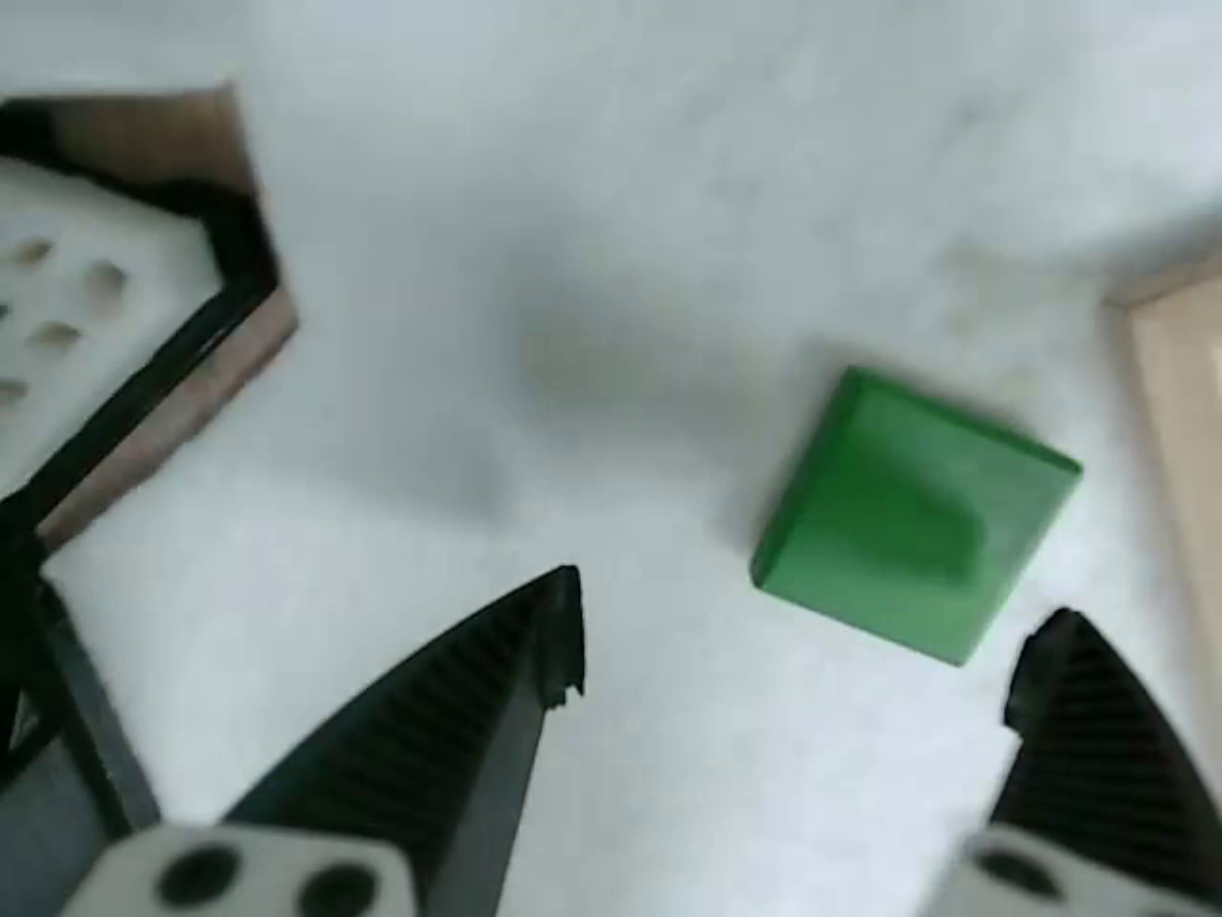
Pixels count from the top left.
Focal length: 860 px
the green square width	4 cm
